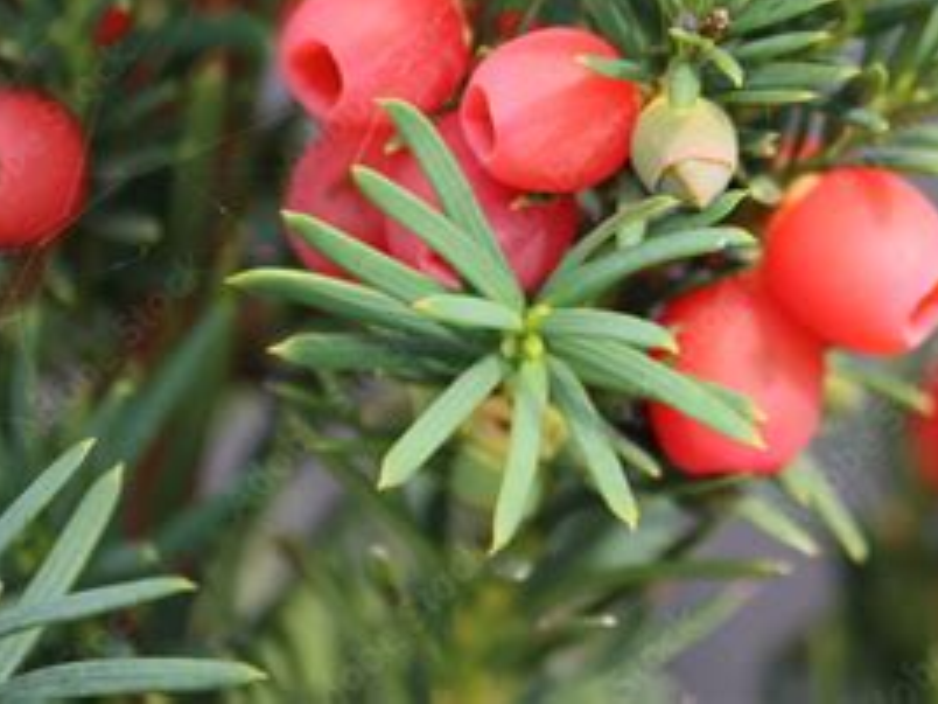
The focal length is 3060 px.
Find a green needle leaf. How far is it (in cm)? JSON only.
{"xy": [523, 453], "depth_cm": 15.3}
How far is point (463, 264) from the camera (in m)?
0.157
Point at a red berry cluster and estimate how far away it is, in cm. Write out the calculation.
Position in the image: (582, 145)
Edges: (281, 33), (911, 348)
Size in the image = √((911 - 281)² + (348 - 33)²) = 704 px
Real size ≈ 3.8 cm
Distance = focal length × real size / size in the image = 3060 × 3.8 / 704 = 16.5 cm
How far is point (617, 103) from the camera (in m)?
0.161
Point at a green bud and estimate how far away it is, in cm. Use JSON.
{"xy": [684, 148], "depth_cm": 15.6}
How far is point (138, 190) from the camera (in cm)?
17.9
